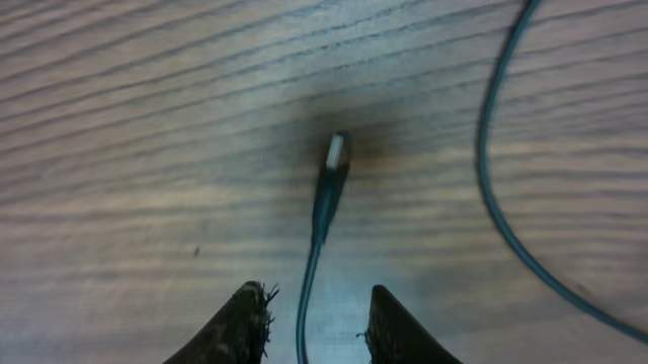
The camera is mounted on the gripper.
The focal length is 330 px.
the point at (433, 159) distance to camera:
137 millimeters
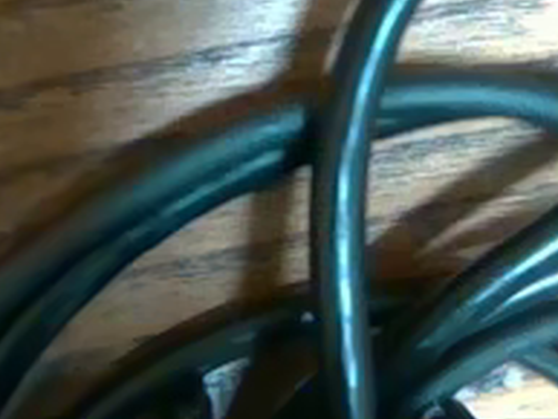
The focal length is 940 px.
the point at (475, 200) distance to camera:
96 millimeters
